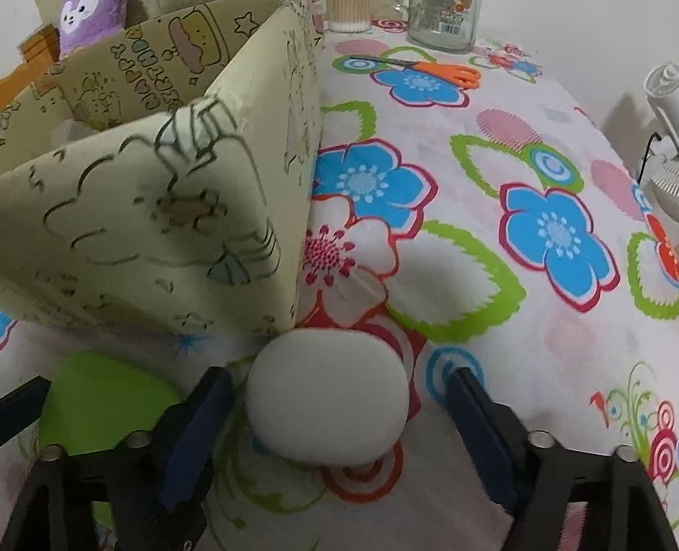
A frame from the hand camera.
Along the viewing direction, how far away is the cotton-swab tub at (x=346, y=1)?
29.2 cm
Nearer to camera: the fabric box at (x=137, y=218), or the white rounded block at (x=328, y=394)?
the fabric box
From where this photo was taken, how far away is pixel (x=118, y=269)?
7.9 cm
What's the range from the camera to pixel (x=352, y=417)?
9.6 cm
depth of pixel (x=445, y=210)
16.2 cm
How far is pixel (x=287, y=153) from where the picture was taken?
9.6 cm
